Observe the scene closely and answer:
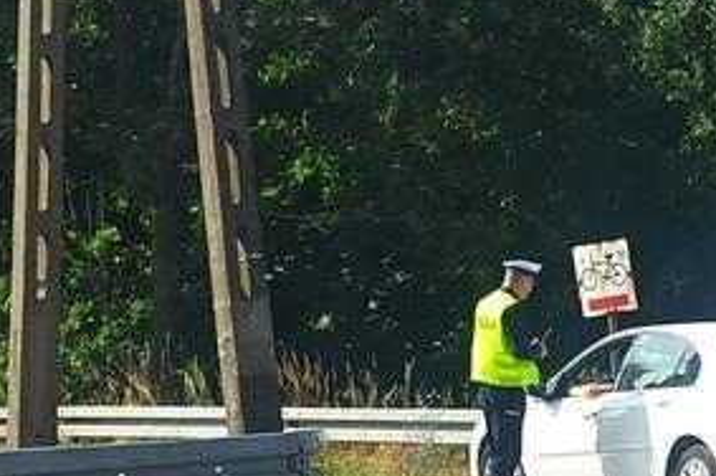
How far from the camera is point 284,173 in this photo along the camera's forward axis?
37151 mm

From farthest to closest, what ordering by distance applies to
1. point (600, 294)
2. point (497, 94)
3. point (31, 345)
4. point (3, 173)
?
1. point (3, 173)
2. point (497, 94)
3. point (600, 294)
4. point (31, 345)

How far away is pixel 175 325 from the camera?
35.5 metres

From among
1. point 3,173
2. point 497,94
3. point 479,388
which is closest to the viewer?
point 479,388

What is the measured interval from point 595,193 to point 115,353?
25.5 feet

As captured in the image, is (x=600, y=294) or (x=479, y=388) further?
(x=600, y=294)

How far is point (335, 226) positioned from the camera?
1439 inches

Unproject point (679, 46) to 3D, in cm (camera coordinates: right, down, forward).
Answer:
(637, -380, 4668)

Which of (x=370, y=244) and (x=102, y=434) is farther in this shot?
(x=370, y=244)

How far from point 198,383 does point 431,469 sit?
7590 mm

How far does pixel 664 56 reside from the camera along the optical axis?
4481cm

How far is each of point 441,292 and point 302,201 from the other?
2886mm

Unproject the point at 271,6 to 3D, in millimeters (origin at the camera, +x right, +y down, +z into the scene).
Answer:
(-1211, -3258, 32519)

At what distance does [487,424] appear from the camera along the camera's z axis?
55.9 ft

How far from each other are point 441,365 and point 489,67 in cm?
510

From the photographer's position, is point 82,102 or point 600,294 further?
point 82,102

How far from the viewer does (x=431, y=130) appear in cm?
3343

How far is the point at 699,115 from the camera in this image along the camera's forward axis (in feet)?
145

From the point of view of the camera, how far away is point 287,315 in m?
37.5

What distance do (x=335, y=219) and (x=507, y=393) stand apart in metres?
19.7

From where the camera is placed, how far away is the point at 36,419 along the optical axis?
1449 centimetres

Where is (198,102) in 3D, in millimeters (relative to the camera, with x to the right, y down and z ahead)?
(-962, -819, 13924)

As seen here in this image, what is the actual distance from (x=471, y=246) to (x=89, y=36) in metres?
6.77
